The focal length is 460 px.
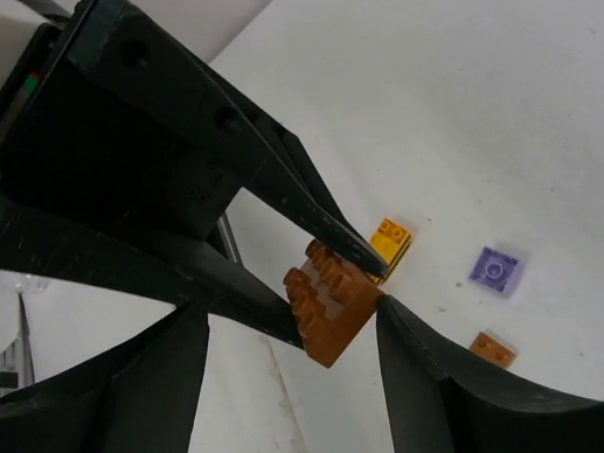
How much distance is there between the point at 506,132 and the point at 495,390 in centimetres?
40.0

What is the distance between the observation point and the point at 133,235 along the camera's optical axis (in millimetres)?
157

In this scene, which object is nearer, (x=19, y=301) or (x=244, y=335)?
(x=244, y=335)

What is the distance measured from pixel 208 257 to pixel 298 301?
0.041 m

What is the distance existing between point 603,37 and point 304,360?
1.324 feet

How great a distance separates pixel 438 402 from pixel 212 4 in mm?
730

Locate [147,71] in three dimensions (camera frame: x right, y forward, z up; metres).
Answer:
(-0.043, 0.130, 0.043)

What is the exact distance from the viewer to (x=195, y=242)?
19.6 cm

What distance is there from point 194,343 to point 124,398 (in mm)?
48

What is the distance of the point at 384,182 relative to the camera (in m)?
0.483

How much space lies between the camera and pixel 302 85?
0.607m

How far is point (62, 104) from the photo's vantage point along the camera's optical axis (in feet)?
0.446

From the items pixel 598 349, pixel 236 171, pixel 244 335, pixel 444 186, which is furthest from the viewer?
pixel 244 335

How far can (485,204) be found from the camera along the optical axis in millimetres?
412

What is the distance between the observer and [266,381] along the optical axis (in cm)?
48.7

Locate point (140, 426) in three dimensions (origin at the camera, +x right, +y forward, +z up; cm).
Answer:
(-3.1, 8.7, -3.9)

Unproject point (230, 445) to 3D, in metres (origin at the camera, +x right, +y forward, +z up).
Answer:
(-0.077, 0.486, -0.236)

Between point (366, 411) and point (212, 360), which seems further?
point (212, 360)

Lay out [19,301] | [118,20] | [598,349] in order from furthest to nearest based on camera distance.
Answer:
[19,301], [598,349], [118,20]

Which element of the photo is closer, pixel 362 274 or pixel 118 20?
pixel 118 20

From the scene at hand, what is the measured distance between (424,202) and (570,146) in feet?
0.432

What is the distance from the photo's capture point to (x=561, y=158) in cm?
38.7

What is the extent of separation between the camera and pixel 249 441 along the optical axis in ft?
1.553
